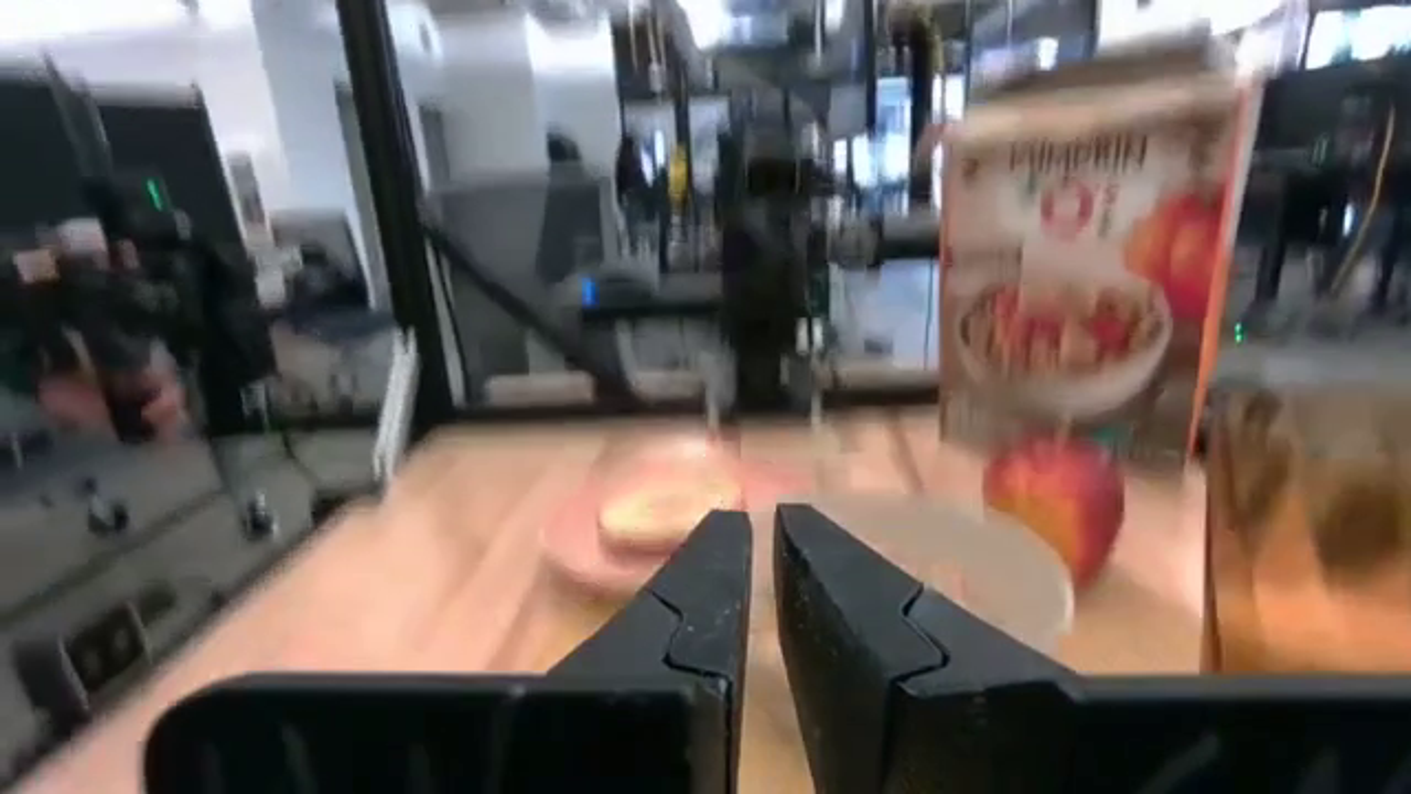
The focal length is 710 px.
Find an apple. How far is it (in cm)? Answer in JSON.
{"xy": [1054, 475], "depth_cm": 40.0}
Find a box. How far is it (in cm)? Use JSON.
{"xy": [1326, 631], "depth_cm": 22.3}
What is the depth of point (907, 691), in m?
0.060
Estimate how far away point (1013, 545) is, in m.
0.365
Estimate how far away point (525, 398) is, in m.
0.811
